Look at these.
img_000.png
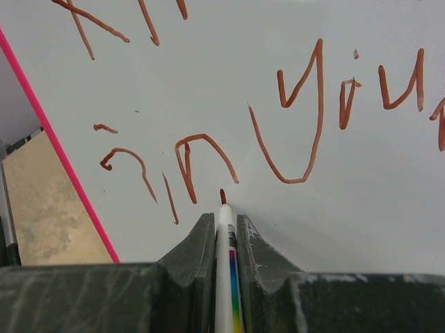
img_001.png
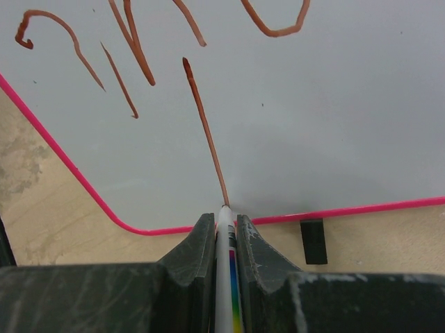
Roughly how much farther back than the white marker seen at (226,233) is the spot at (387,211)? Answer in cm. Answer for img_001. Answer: Something like 6.4 centimeters.
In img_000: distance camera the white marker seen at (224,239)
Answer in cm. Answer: The white marker seen at (224,239) sits about 12.3 centimeters away.
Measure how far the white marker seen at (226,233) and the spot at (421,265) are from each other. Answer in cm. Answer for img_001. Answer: Somewhere around 13.0 centimeters.
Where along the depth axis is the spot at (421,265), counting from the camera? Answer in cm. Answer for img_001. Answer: About 17.4 centimeters.
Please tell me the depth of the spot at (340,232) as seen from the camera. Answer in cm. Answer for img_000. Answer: Approximately 18.4 centimeters.
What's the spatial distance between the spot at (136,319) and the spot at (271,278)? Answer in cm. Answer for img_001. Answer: About 4.8 centimeters, straight-line.
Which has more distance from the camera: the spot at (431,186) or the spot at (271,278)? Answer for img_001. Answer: The spot at (431,186) is the farther one.
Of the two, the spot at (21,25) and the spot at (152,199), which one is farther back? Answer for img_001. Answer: The spot at (152,199) is further.
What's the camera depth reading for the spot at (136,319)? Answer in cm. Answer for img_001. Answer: Around 3.2 centimeters.
